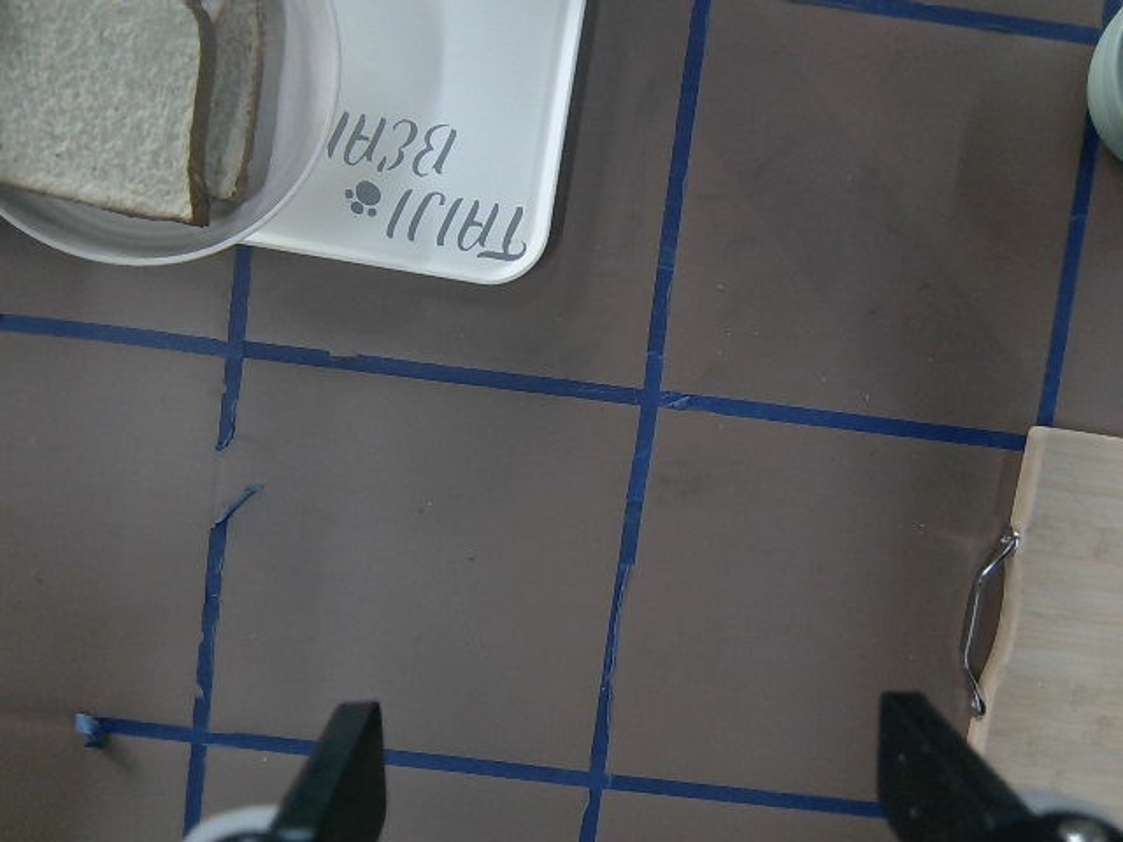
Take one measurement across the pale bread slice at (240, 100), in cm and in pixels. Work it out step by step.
Physical size ~ 2.3 cm
Edges: (212, 100), (257, 101)
Apparent size = sqrt((257 - 212)**2 + (101 - 100)**2) = 45 px
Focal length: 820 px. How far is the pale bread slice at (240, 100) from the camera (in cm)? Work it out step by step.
Distance = focal length * physical size / apparent size = 820 * 2.3 / 45 = 41.9 cm
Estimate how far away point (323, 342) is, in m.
0.475
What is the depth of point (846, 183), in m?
0.472
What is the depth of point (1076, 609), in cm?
48.0
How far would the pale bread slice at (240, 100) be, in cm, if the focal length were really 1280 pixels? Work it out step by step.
Distance = focal length * physical size / apparent size = 1280 * 2.3 / 45 = 65.4 cm
